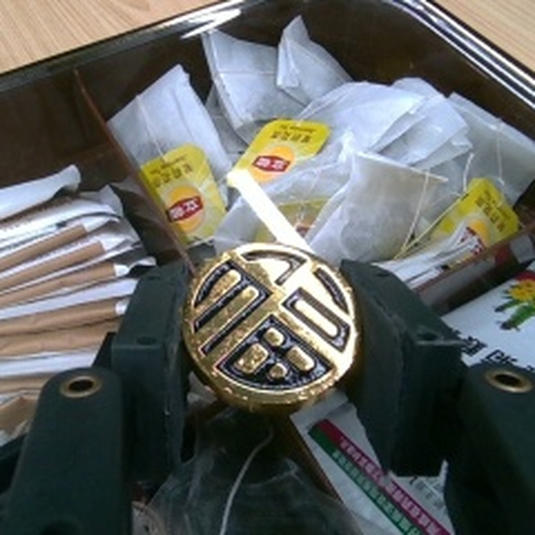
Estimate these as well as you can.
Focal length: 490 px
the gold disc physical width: 28 millimetres
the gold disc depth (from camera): 80 millimetres
